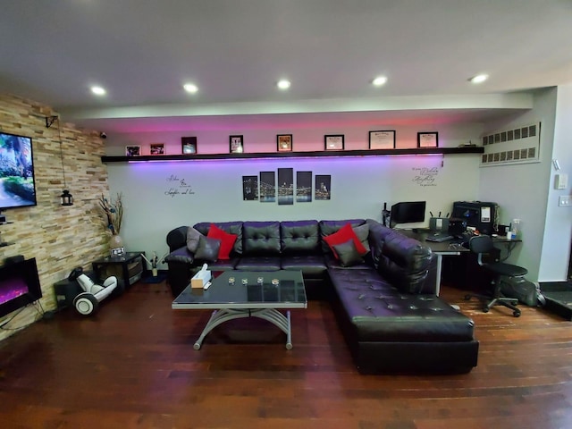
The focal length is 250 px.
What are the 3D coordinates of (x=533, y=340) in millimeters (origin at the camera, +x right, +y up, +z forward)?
(2364, -1210, 2367)

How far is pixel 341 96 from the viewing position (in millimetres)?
3033

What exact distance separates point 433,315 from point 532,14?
2.18 metres

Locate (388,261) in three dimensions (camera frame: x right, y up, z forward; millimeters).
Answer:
(1178, -540, 2850)

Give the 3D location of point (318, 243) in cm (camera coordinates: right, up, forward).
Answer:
(51, -45, 385)

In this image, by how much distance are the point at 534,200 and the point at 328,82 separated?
3.05m

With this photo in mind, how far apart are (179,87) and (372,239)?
3024 millimetres

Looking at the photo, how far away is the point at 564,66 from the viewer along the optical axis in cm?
235

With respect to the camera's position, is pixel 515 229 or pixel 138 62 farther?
pixel 515 229

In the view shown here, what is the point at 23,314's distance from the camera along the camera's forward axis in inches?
108

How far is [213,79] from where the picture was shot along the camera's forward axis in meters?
2.45

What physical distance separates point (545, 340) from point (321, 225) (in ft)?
8.79

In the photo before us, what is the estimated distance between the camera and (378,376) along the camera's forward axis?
1960mm

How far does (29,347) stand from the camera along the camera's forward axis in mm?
2398

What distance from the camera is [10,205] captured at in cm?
255

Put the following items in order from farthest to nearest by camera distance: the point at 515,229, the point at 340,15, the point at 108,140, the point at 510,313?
the point at 108,140
the point at 515,229
the point at 510,313
the point at 340,15

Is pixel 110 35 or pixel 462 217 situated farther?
pixel 462 217

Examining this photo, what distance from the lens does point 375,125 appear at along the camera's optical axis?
3928mm

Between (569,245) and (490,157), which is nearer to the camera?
(569,245)

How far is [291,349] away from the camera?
2285 millimetres

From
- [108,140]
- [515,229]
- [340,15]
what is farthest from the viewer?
[108,140]

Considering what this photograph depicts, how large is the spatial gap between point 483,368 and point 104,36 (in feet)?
12.6

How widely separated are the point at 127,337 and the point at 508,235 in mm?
4793
